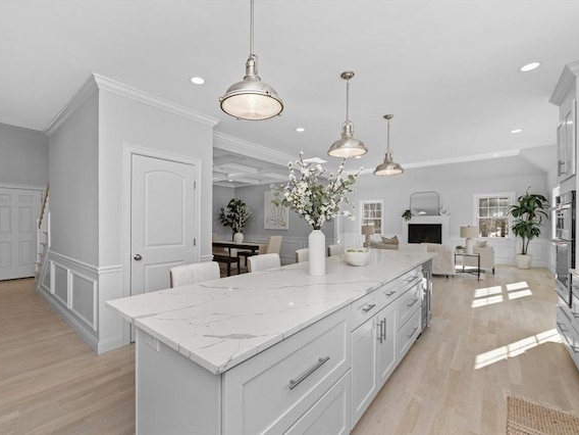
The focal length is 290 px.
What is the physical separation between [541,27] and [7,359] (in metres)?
5.32

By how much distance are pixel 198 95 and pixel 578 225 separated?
3.98 meters

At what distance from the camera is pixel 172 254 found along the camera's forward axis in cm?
351

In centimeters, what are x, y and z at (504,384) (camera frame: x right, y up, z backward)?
(171, -133, -240)

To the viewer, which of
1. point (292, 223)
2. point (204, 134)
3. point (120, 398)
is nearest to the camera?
point (120, 398)

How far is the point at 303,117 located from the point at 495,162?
6051 mm

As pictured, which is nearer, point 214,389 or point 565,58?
point 214,389

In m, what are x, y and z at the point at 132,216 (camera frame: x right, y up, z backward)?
(-1.73, 0.01, -3.12)

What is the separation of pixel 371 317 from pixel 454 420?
2.92 feet

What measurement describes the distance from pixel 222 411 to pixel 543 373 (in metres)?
2.97

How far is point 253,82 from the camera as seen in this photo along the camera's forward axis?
1.61m

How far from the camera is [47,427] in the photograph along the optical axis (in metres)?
1.81

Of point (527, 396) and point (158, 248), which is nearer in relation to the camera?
point (527, 396)

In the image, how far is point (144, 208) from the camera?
3.24 metres

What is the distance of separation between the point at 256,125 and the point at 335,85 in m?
1.63

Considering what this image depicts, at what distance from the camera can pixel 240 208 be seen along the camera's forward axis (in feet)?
33.6

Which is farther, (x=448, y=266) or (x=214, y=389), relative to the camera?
(x=448, y=266)

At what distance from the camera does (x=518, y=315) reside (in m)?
4.05

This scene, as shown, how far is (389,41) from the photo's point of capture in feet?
7.80

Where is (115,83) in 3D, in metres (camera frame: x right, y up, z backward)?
(-1.77, 1.36, -2.90)

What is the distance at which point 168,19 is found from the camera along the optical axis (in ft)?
6.76

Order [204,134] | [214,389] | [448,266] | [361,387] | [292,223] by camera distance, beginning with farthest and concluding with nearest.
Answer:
[292,223], [448,266], [204,134], [361,387], [214,389]

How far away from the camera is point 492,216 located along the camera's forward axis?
28.5 ft
